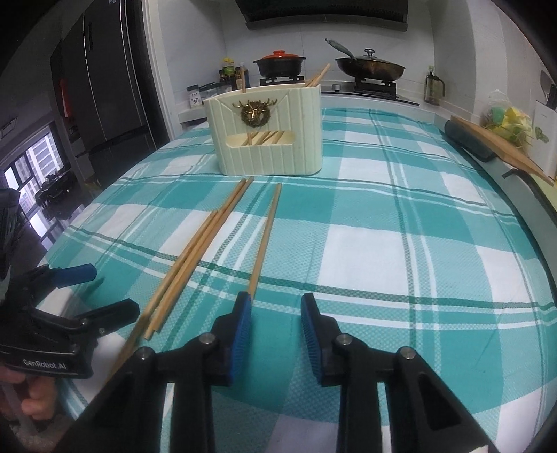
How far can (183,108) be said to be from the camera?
2.514 ft

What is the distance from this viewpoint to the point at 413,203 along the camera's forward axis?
220mm

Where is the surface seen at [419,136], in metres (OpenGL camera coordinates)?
(0.378, 0.274, -0.414)

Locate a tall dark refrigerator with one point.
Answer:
[101, 80]

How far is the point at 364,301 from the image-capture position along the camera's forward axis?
145 mm

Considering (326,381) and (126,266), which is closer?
(326,381)

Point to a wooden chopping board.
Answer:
(501, 150)

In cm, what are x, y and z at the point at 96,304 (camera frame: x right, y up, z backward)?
(-18.7, -6.7, -16.0)

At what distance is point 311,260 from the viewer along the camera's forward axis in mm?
180

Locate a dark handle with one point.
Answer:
[444,87]

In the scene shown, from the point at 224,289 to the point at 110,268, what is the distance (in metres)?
0.156

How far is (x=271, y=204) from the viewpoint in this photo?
9.58 inches

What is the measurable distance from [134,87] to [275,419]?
1.149 m

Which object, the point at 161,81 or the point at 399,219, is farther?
the point at 161,81

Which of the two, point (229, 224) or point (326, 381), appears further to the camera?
point (229, 224)

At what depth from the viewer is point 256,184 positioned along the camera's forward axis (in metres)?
0.281

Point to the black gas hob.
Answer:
(352, 91)

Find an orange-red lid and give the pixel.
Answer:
(279,55)

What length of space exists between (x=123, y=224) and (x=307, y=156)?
282 mm

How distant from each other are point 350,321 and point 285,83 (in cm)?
101.0

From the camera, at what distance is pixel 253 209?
24.0 centimetres

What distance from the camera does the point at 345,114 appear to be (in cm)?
56.7

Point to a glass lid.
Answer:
(371,57)
